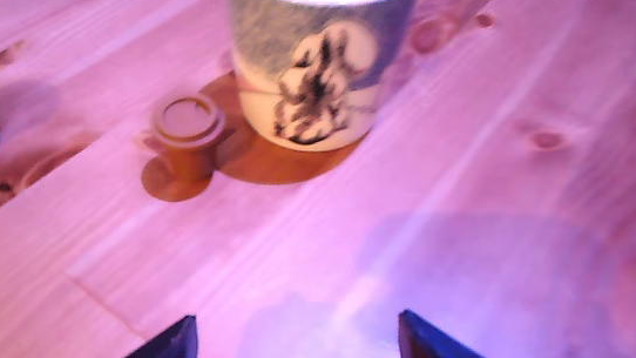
If the arm was aimed at the cup at (298,61) but stopped at the brown coffee capsule at (189,122), on which side of its target did it miss, right or left? Answer: left
After rotating the image a quarter turn to the right, would the cup at (298,61) sit above or below the brown coffee capsule at (189,122)? Answer: below
